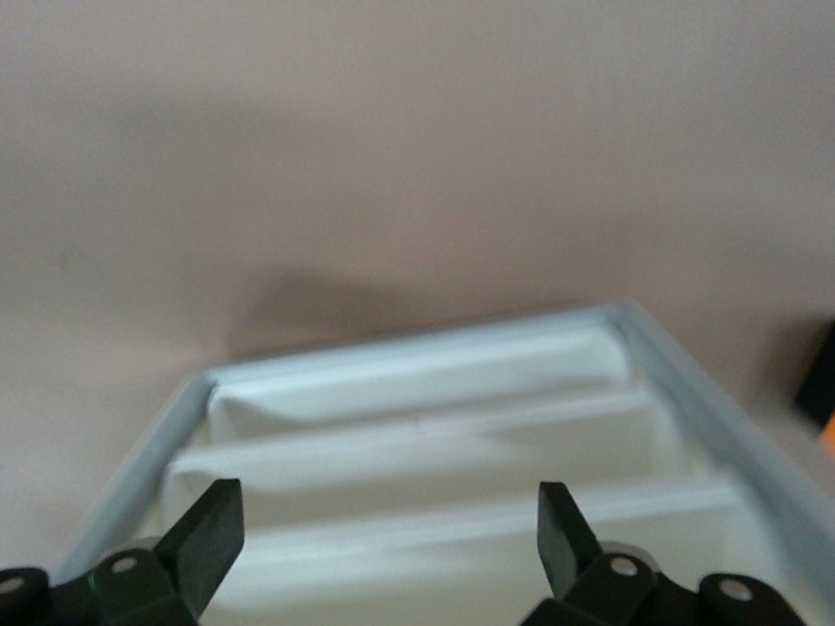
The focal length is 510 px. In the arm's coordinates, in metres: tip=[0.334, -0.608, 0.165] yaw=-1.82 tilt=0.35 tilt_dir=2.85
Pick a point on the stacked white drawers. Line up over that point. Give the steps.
Stacked white drawers: pixel (431, 451)
Going straight down, the gripper lands at: (407, 301)
Gap right in the image ≈ 0.014 m
Gap up in the image ≈ -0.040 m
Image right, in the arm's axes = (cos(yaw), sin(yaw)) = (cos(-1.82), sin(-1.82)) = (-0.247, -0.969)
Image up, in the arm's axes = (-sin(yaw), cos(yaw)) = (0.969, -0.247)
Move = gap right × image right + gap up × image up = 0.014 × (-0.247, -0.969) + (-0.040) × (0.969, -0.247) = (-0.042, -0.004) m
New position = tip + move = (0.334, -0.608) + (-0.042, -0.004) = (0.292, -0.612) m
Length of the move = √((-0.042)² + (-0.004)²) = 0.042 m
Already lined up (within 0.02 m)? 0.042 ≥ 0.02, so no
